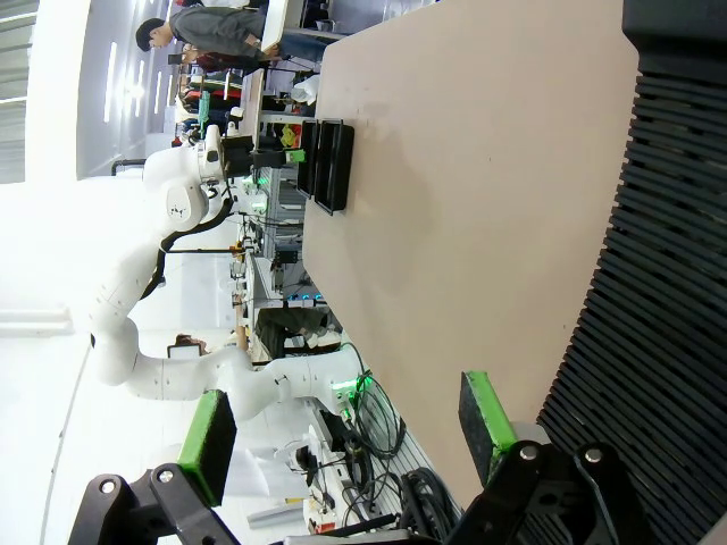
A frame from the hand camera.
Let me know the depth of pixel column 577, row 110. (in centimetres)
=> 28.8 cm.
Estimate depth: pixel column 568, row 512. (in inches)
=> 3.5 in.
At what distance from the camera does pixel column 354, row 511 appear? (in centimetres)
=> 107.5 cm.
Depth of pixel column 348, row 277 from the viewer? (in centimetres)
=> 79.3 cm.
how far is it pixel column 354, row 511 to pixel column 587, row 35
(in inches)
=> 47.8 in.
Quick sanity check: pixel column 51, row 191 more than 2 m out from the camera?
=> Yes.
